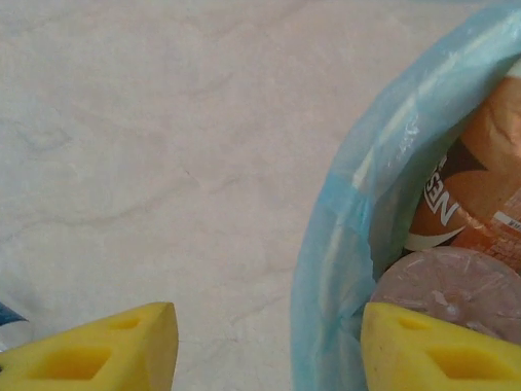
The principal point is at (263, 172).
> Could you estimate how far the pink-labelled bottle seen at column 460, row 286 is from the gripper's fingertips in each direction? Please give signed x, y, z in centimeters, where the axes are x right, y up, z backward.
6.9, -0.6, -5.0
